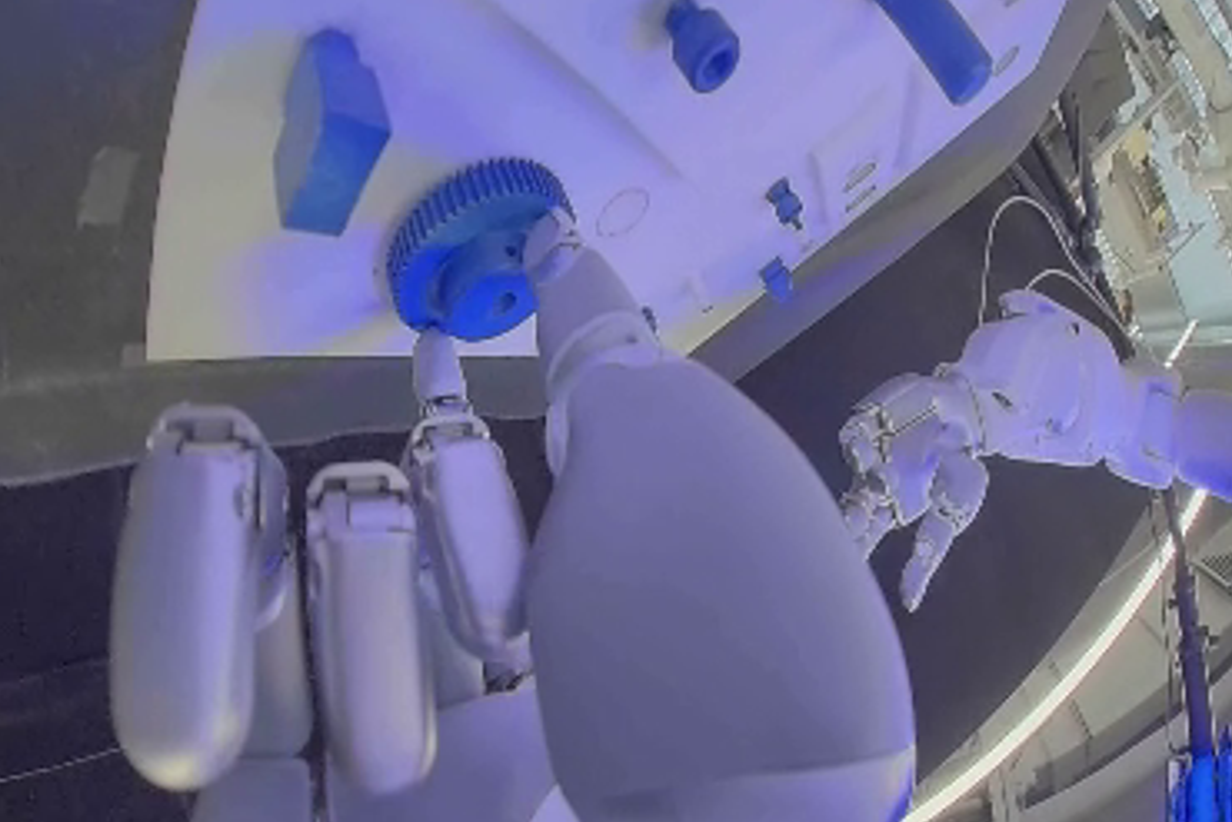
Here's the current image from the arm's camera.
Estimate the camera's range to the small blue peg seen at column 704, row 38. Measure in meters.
0.075 m.

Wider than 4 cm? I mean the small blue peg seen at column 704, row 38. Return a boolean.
False

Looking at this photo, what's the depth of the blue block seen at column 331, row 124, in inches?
2.3 in.

